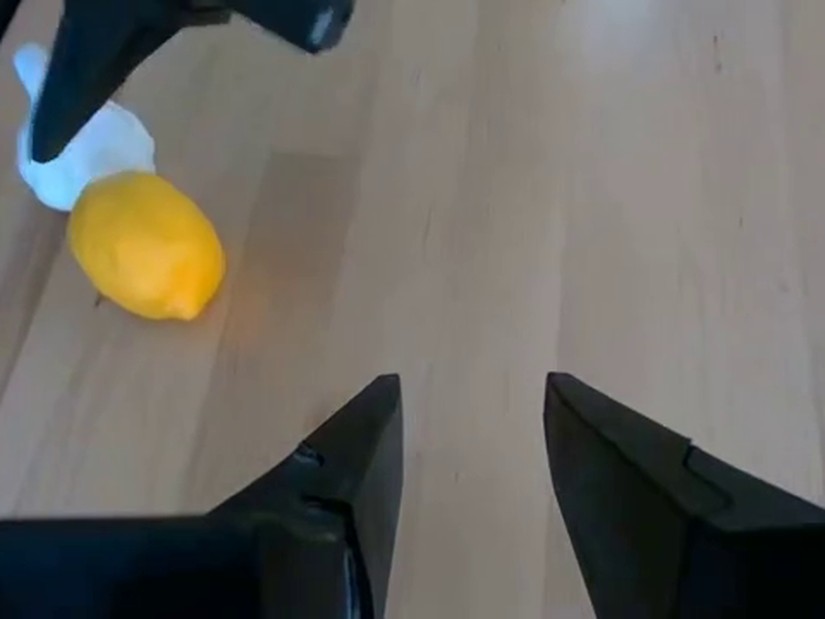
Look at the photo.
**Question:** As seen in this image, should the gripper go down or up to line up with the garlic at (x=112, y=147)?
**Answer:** Up

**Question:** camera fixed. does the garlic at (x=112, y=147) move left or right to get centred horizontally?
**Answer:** Right

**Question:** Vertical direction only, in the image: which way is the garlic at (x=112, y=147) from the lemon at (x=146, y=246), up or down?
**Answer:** Up

